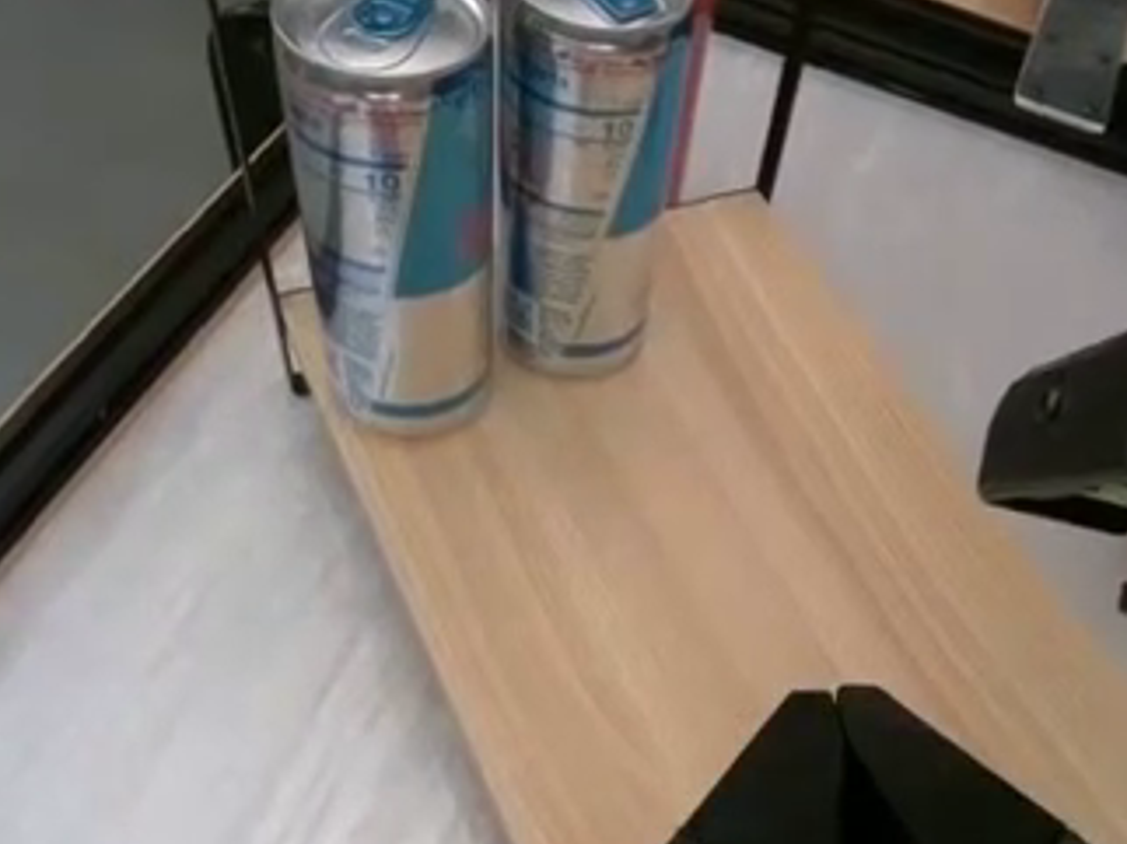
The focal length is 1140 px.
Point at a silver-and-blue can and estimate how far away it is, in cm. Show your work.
Location: (376, 15)
Opposite edges: (302, 204), (486, 181)
Size in pixels = √((486 − 302)² + (204 − 181)²) = 185 px
Real size ≈ 4.8 cm
Depth = focal length × real size / size in pixels = 1140 × 4.8 / 185 = 29.6 cm
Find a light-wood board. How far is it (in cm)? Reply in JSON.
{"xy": [694, 537], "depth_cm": 36.9}
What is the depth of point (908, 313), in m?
0.511
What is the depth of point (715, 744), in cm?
33.0
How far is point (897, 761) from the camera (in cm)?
8.6
